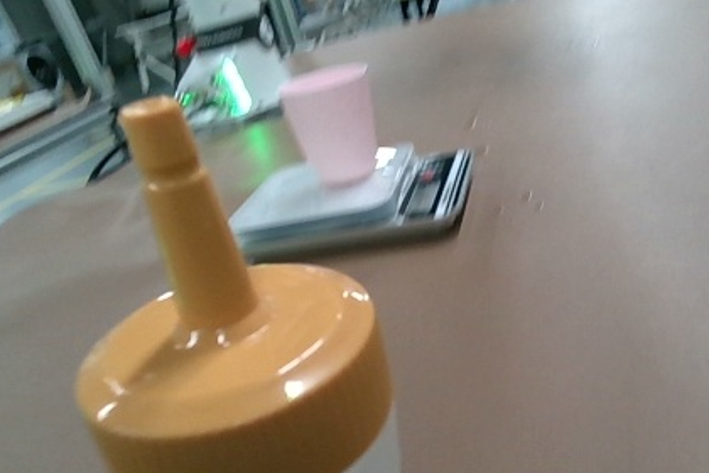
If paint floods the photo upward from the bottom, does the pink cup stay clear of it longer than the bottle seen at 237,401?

yes

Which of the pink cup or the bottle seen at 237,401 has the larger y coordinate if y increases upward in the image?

the pink cup

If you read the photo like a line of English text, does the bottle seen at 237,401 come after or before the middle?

before

